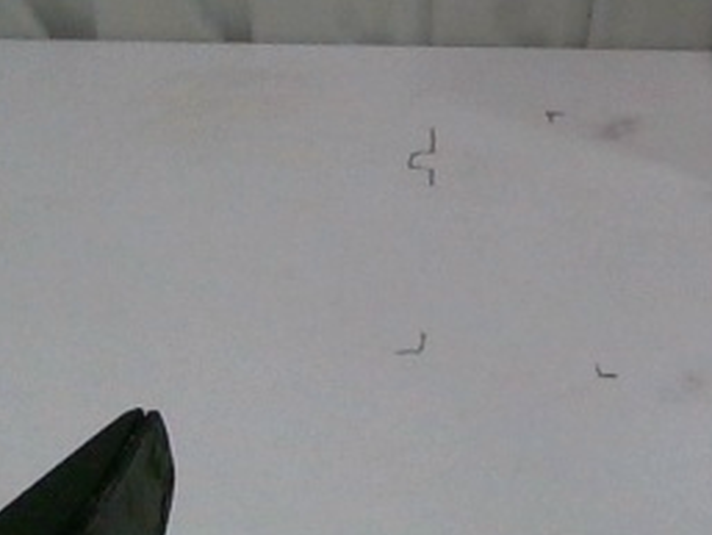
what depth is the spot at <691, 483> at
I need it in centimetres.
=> approximately 43.1 centimetres
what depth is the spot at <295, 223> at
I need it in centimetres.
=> approximately 59.8 centimetres
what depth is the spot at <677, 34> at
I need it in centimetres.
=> approximately 74.9 centimetres
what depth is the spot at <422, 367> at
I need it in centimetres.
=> approximately 49.7 centimetres
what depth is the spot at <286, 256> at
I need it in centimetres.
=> approximately 57.1 centimetres
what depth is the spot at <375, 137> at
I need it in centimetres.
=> approximately 67.2 centimetres
